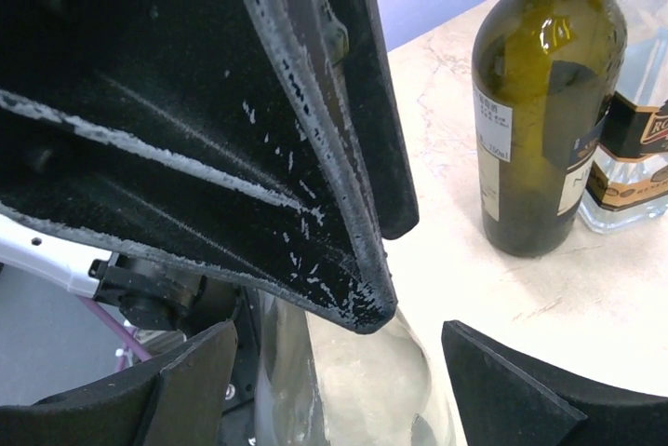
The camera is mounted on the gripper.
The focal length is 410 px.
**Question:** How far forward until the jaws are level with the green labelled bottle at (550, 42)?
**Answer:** 113 millimetres ahead.

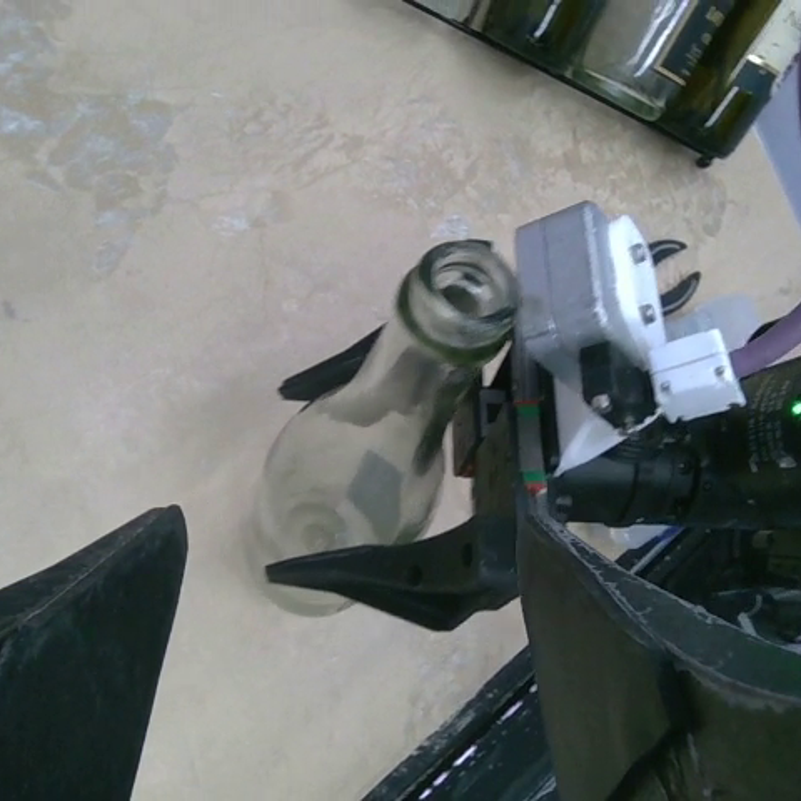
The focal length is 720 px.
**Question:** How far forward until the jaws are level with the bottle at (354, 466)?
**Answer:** 82 millimetres ahead.

